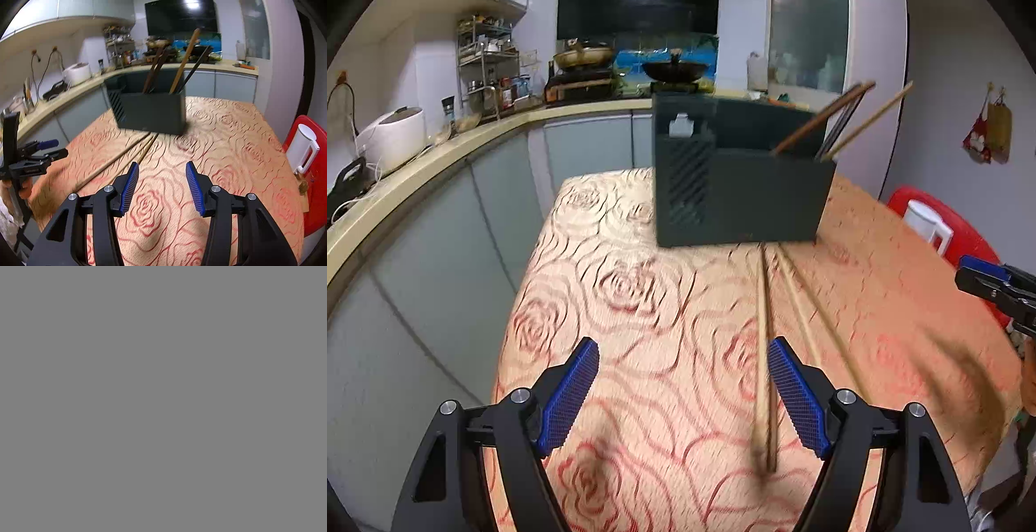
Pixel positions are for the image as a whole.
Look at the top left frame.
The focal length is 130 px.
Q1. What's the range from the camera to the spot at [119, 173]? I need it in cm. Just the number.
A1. 24.1

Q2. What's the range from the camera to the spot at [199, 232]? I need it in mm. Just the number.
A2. 134

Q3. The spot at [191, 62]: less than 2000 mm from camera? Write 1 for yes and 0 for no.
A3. 1

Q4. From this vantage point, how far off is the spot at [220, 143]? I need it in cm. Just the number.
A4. 28.3

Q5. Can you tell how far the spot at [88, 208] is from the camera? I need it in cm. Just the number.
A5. 6.2

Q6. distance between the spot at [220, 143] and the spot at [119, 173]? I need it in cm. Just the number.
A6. 24.3

